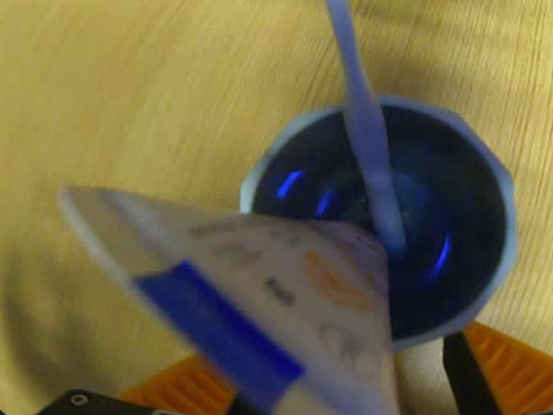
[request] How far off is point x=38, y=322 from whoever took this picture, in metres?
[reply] 0.250 metres
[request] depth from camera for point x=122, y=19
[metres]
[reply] 0.261 metres
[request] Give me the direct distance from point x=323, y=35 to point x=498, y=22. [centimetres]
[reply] 10.4 centimetres
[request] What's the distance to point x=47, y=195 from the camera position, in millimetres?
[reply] 252 millimetres
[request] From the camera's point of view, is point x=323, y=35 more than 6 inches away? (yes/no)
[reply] yes
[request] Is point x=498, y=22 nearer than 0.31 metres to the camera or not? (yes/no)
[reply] yes
